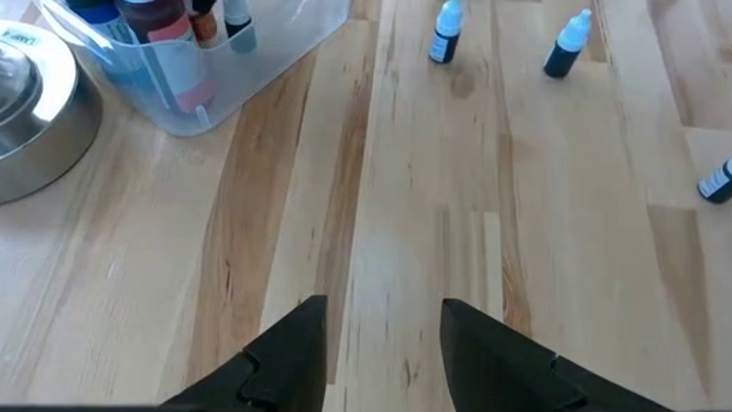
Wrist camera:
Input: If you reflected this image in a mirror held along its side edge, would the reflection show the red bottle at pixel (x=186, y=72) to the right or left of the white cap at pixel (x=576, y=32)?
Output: Right
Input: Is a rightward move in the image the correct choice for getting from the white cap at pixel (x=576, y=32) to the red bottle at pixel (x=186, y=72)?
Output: No
